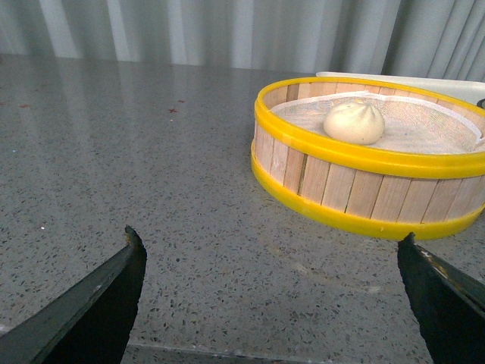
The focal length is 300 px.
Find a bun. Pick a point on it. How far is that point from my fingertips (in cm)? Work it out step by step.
Where the fingertips would meet: at (268, 250), depth ≈ 10.2 cm
Bun: at (354, 121), depth ≈ 28.8 cm
Ahead = object depth - fingertip depth = 28.8 - 10.2 = 18.6 cm
Right of the fingertips ≈ 9.8 cm
Down from the fingertips ≈ -8.3 cm
Distance = sqrt(ahead^2 + right^2 + down^2) = sqrt(18.6^2 + 9.8^2 + (-8.3)^2) = 22.6 cm
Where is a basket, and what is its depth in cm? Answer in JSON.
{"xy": [364, 189], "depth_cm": 20.7}
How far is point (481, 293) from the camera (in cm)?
7.3
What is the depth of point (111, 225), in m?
0.22
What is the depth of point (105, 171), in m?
0.29
